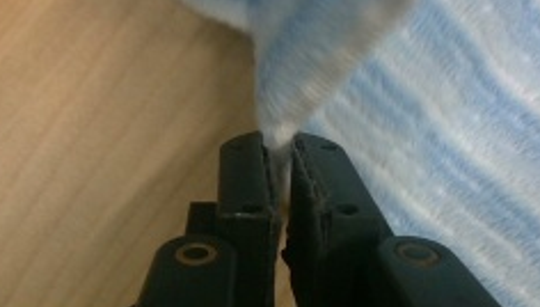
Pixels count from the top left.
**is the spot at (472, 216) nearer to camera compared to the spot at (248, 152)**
No.

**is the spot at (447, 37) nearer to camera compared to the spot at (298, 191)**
No.

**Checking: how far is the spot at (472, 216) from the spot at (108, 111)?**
9.7 cm.

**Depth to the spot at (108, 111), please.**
12.6 cm.

